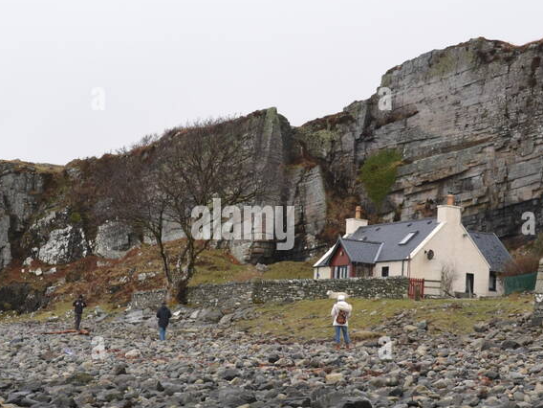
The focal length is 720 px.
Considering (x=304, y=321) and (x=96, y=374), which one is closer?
(x=96, y=374)

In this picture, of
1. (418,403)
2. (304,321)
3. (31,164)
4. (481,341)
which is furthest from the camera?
(31,164)

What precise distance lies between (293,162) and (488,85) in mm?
19186

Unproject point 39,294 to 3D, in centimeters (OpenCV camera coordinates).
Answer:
(-2134, 832, 6457)

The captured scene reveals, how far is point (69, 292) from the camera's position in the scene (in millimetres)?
61934

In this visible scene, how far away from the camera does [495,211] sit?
2433 inches

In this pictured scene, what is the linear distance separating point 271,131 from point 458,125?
55.9ft

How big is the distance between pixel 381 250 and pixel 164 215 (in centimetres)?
1888

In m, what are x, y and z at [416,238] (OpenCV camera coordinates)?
(10.26, 2.56, 51.44)

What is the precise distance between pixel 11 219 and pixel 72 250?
7.97m

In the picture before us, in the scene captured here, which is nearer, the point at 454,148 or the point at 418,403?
the point at 418,403

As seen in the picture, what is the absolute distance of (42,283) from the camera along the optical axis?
66.3 metres

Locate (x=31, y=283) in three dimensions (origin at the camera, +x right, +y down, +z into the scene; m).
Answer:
(-22.77, 7.47, 66.47)

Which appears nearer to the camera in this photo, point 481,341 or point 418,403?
point 418,403

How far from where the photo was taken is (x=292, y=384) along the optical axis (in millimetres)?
14231

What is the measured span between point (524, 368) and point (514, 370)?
456 millimetres

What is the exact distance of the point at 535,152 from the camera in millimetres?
60530

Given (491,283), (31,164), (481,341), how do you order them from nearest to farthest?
1. (481,341)
2. (491,283)
3. (31,164)

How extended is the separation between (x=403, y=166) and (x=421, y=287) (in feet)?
102

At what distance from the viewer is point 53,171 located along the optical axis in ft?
251

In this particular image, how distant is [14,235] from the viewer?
71.3 meters

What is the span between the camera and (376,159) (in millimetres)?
70078

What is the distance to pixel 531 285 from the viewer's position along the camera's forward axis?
149ft
